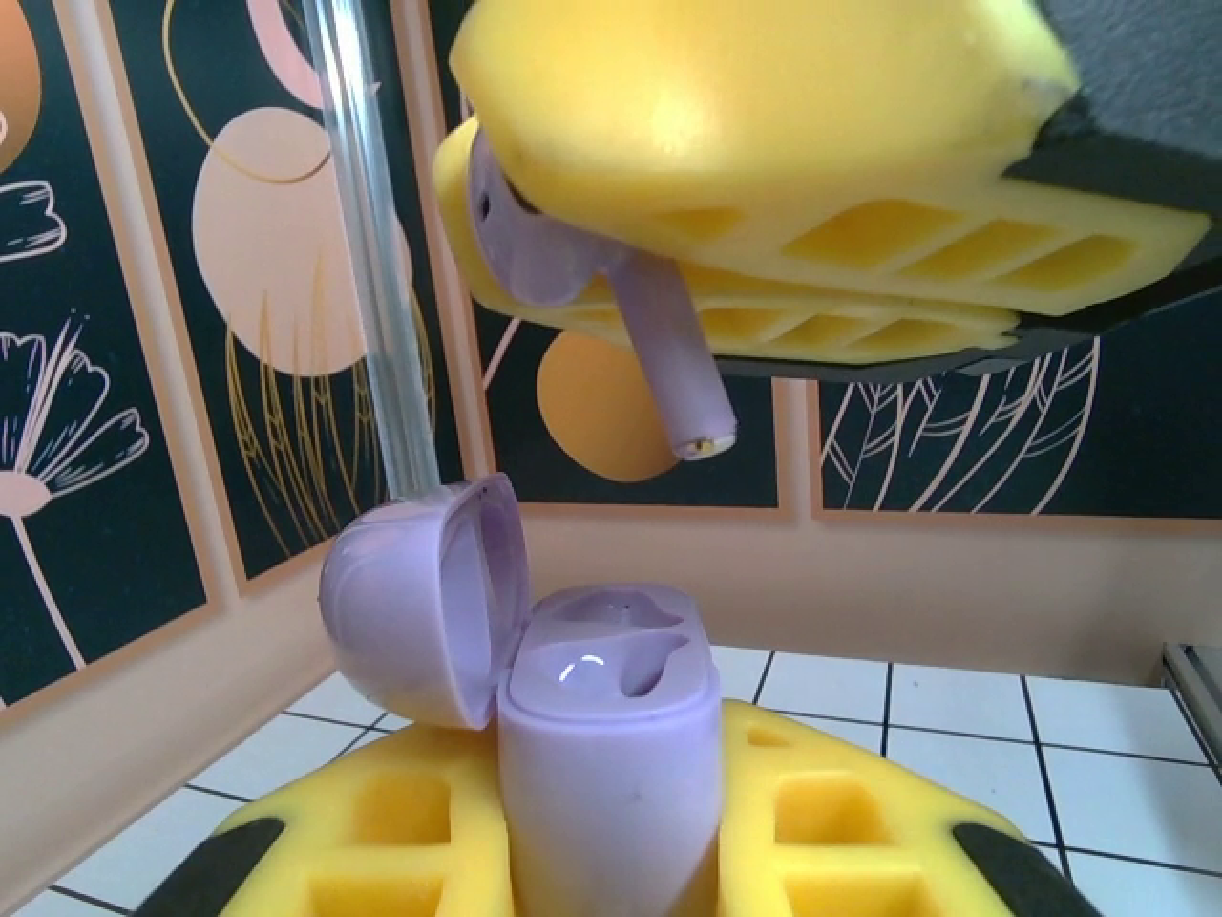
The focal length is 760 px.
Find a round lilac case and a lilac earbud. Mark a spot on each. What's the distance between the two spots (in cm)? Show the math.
Round lilac case: pixel (596, 679), depth ≈ 7.5 cm
Lilac earbud: pixel (545, 258), depth ≈ 5.9 cm
Gap across the image ≈ 3.8 cm
Depth gap = 7.5 - 5.9 = 1.6 cm
Total distance = sqrt(gap across the image^2 + depth gap^2) = sqrt(3.8^2 + 1.6^2) = 4.1 cm
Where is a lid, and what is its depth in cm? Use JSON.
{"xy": [426, 577], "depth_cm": 7.3}
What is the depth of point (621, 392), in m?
0.757
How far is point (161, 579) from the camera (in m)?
0.595
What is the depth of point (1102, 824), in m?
0.448
